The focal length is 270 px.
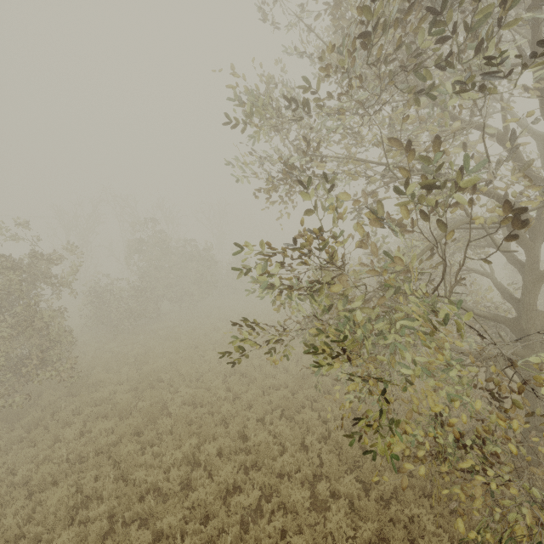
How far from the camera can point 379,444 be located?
10.7 feet

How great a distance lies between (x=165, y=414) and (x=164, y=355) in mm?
4995

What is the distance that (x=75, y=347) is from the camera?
16562mm

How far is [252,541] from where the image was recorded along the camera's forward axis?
5605mm

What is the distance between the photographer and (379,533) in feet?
19.6

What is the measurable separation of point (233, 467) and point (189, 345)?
9020 mm

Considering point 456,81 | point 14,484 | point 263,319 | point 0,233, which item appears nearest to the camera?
point 456,81

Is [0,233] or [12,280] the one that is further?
[0,233]

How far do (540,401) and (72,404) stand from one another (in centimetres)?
1577

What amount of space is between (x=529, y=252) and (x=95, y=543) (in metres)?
12.1

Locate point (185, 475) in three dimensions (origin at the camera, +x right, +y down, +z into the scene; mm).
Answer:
(-2461, 5806, 7758)

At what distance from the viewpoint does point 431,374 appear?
457 centimetres

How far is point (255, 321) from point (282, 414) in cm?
678

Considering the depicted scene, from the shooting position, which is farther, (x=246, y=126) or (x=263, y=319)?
(x=263, y=319)

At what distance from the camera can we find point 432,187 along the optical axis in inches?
141

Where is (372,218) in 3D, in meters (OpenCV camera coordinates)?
(1.48, -0.79, 3.99)

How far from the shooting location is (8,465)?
810 centimetres

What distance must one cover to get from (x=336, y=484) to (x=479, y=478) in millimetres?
4355

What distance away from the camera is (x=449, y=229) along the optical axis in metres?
5.43

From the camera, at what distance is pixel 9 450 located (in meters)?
9.17

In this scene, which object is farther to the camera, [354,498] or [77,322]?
[77,322]

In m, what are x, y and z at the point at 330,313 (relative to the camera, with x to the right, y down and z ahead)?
(1.98, 1.40, 9.26)

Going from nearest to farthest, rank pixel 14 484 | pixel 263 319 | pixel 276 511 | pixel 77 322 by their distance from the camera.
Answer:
pixel 276 511 < pixel 14 484 < pixel 263 319 < pixel 77 322
